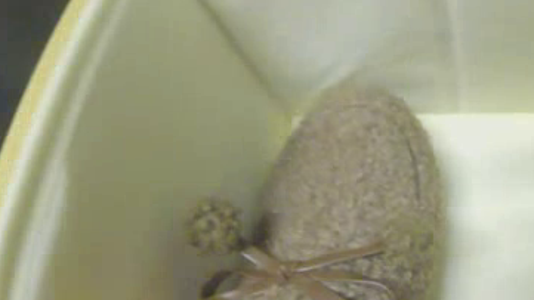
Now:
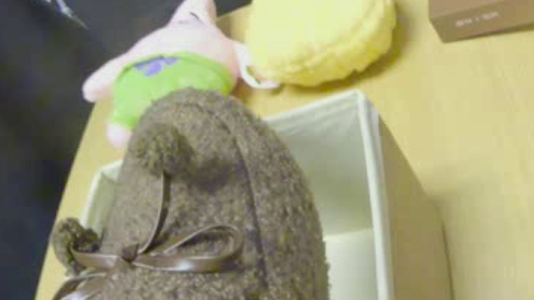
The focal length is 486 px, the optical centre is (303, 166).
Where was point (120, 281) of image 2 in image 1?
moved
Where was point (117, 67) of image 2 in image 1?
out of view
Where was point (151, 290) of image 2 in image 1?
moved
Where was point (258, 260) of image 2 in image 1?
moved
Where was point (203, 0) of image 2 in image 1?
out of view
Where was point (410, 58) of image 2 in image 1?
out of view
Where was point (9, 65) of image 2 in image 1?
out of view
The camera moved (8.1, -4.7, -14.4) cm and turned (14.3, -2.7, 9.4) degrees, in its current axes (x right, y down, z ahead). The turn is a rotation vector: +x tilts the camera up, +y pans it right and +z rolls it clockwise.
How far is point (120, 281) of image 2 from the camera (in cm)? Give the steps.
In image 1: it moved, so can't triangulate
Estimated depth: about 14.4 cm
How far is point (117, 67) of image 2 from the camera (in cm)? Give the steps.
In image 1: out of view, so can't triangulate
Estimated depth: about 53.7 cm
